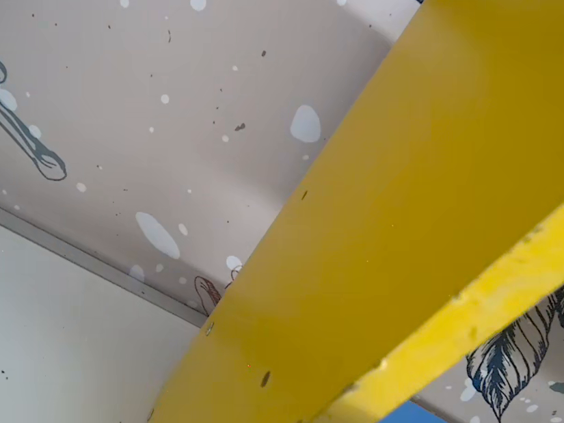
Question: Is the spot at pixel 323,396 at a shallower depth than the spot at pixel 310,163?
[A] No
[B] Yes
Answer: [B] Yes

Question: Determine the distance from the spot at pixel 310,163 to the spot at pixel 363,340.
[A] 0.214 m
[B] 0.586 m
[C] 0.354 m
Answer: [C] 0.354 m

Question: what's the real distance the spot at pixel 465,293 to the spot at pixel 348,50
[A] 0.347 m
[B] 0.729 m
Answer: [A] 0.347 m

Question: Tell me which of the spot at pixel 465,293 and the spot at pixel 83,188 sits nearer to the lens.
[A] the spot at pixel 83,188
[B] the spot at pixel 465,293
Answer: [B] the spot at pixel 465,293

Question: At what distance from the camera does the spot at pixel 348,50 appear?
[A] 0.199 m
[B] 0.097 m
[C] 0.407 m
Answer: [C] 0.407 m

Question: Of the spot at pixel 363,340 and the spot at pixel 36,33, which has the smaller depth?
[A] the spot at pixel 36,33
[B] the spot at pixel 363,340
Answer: [B] the spot at pixel 363,340

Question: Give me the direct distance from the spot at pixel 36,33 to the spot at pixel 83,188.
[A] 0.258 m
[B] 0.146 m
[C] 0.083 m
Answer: [B] 0.146 m

